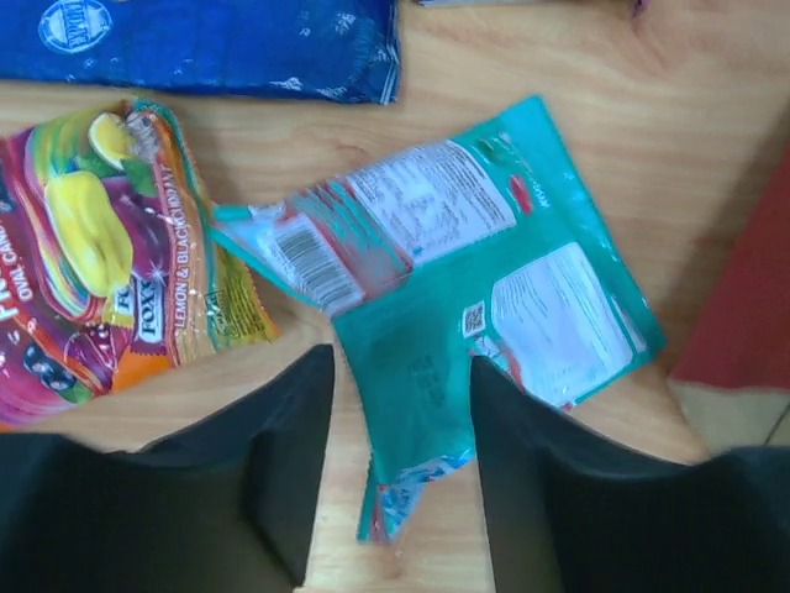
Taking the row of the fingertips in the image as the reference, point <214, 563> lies below it.
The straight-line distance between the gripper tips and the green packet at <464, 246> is 6.1 cm.
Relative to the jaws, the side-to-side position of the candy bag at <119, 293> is 12.0 cm left.
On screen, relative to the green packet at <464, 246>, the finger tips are lower.
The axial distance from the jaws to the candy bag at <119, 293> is 4.7 cm.
